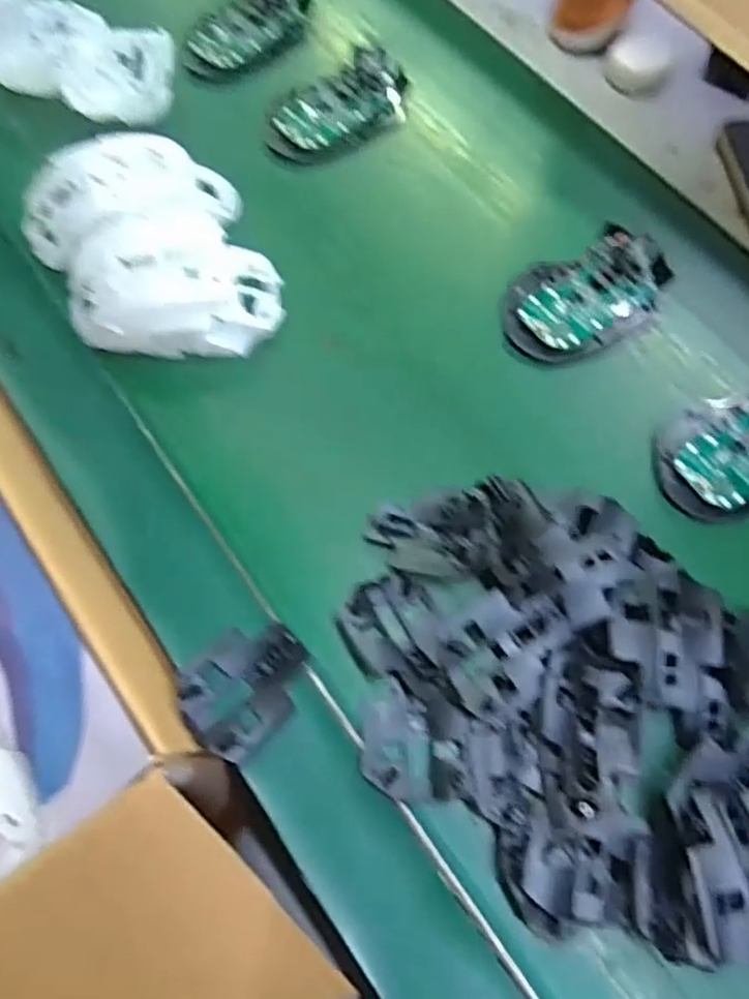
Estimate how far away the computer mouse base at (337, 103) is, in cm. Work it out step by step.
Opposite edges: (274, 153), (403, 68)
Actual size ≈ 11.2 cm
Size in the image = √((403 - 274)² + (153 - 68)²) = 154 px
Focal length ≈ 670 px
Depth = focal length × actual size / size in the image = 670 × 11.2 / 154 = 48.7 cm
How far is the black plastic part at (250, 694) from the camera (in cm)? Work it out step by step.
Opposite edges: (191, 734), (301, 643)
Actual size ≈ 7.1 cm
Size in the image = √((301 - 191)² + (734 - 643)²) = 143 px
Depth = focal length × actual size / size in the image = 670 × 7.1 / 143 = 33.3 cm
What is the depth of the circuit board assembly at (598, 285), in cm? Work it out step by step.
Opposite edges: (508, 343), (662, 253)
Actual size ≈ 11.4 cm
Size in the image = √((662 - 508)² + (343 - 253)²) = 178 px
Depth = focal length × actual size / size in the image = 670 × 11.4 / 178 = 42.9 cm
